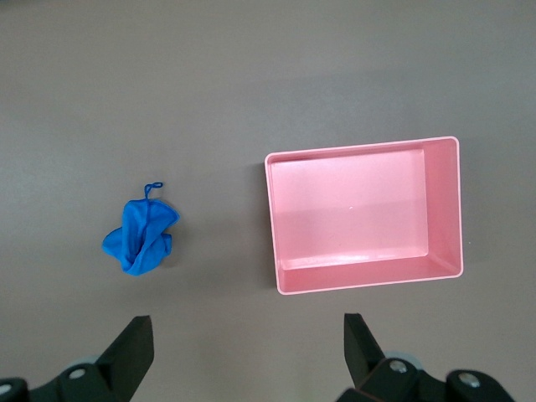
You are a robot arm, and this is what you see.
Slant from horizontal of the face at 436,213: 83°
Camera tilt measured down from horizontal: 84°
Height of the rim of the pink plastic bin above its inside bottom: 8.6 centimetres
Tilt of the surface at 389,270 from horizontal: 84°
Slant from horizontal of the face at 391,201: 1°
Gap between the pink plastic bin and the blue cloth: 17.2 centimetres
